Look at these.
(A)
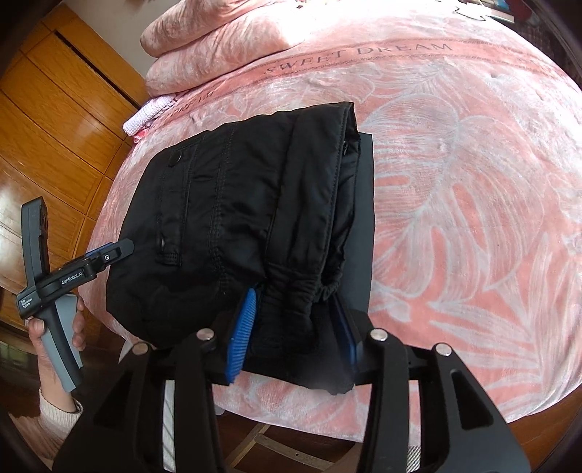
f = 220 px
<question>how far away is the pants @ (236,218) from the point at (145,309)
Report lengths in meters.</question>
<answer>0.123</answer>
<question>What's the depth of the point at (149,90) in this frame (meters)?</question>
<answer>0.609</answer>
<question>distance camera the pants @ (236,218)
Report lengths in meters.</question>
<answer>0.140</answer>
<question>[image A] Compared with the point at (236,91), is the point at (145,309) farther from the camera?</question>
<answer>no</answer>
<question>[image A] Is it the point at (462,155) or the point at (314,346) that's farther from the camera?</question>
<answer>point at (462,155)</answer>
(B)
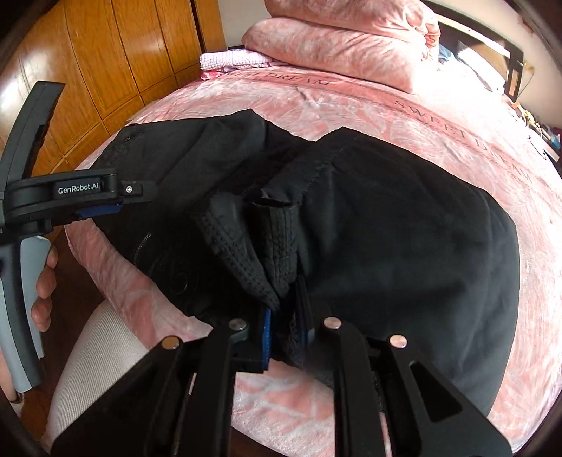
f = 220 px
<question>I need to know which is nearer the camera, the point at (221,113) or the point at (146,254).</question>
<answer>point at (146,254)</answer>
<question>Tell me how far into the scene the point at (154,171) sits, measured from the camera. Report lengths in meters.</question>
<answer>0.235</answer>
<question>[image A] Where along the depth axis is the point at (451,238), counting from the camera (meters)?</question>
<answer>0.150</answer>
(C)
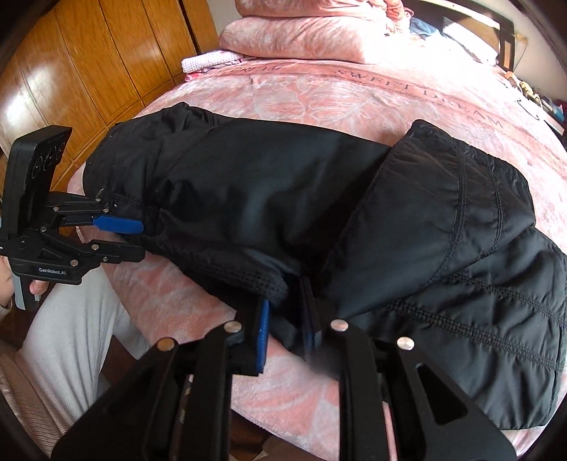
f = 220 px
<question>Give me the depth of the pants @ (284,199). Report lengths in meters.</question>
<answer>0.156</answer>
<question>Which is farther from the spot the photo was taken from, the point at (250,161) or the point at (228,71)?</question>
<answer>point at (228,71)</answer>
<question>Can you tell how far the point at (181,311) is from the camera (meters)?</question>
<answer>0.151</answer>
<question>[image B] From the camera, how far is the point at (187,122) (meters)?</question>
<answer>0.290</answer>
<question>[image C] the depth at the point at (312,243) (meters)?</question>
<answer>0.141</answer>
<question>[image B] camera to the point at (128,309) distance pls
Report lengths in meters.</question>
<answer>0.175</answer>
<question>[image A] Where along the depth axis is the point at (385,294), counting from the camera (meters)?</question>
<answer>0.158</answer>
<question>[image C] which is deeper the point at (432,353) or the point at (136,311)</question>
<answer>point at (136,311)</answer>
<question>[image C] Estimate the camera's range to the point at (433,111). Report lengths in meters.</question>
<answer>0.268</answer>
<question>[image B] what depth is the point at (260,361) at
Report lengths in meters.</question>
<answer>0.065</answer>
